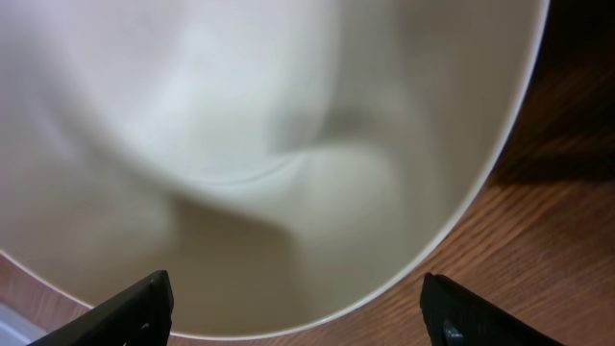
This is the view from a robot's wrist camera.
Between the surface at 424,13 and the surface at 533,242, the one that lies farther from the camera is the surface at 533,242.
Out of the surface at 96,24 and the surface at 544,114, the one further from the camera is the surface at 96,24.
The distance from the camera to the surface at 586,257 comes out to 0.123 metres.
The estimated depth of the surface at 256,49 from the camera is 0.121 metres.
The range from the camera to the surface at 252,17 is 0.116 metres.
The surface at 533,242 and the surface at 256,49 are 0.136 metres apart.
